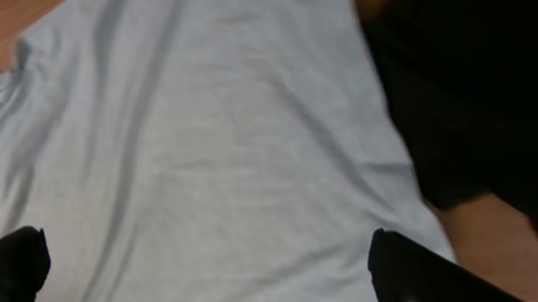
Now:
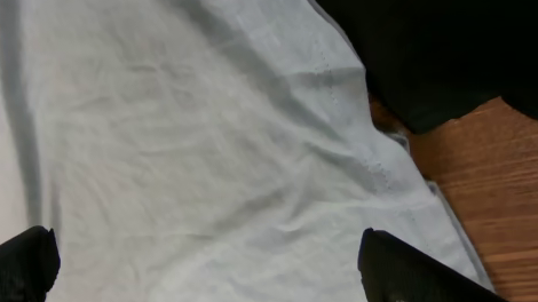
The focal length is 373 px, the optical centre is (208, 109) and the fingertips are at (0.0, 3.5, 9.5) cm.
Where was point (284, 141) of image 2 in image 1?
[349, 208]
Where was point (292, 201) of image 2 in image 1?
[347, 254]
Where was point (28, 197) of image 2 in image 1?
[107, 236]
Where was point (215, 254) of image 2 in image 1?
[274, 296]
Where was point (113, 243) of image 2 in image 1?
[180, 284]
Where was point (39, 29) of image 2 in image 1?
[168, 103]
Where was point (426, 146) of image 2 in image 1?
[449, 220]
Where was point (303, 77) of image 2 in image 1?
[370, 165]
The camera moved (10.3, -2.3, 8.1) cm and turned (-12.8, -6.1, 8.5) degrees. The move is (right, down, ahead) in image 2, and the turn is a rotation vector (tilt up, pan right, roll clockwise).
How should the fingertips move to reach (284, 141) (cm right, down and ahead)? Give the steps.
In image 1: (349, 208)
Lens distortion: small
With the camera's turn undone = (349, 208) rotated by (12.8, 6.1, -8.5) degrees = (399, 100)
Disparity in x = 399 - 284 = 115 px
Pixels from centre = 399 - 208 = 191 px
Depth = (focal length · move right - pixels from centre · move ahead) / disparity = (373 · 10.3 - 191 · 8.1) / 115 = (3841.9 - 1547.1) / 115 = 2294.8 / 115 = 20.0 cm
Right of the camera = (x - centre x) · depth / focal length = (284 - 208) · 20.0 / 373 = 4.1 cm
Down from the camera = (y - centre y) · depth / focal length = (141 - 109) · 20.0 / 373 = 1.7 cm
Offset = (right, down, depth) - fingertips = (4.1, 1.7, 20.0) - (0.0, 3.5, 9.5) = (4.1, -1.8, 10.5) cm
Between the fingers? no
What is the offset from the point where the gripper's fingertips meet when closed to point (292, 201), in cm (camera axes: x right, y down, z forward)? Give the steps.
In image 1: (347, 254)
Lens distortion: small
With the camera's turn undone = (347, 254) rotated by (12.8, 6.1, -8.5) degrees = (399, 145)
Disparity in x = 399 - 292 = 107 px
Pixels from centre = 399 - 208 = 191 px
Depth = (focal length · move right - pixels from centre · move ahead) / disparity = (373 · 10.3 - 191 · 8.1) / 107 = (3841.9 - 1547.1) / 107 = 2294.8 / 107 = 21.4 cm
Right of the camera = (x - centre x) · depth / focal length = (292 - 208) · 21.4 / 373 = 4.8 cm
Down from the camera = (y - centre y) · depth / focal length = (201 - 109) · 21.4 / 373 = 5.3 cm
Offset = (right, down, depth) - fingertips = (4.8, 5.3, 21.4) - (0.0, 3.5, 9.5) = (4.8, 1.8, 11.9) cm
Between the fingers? no
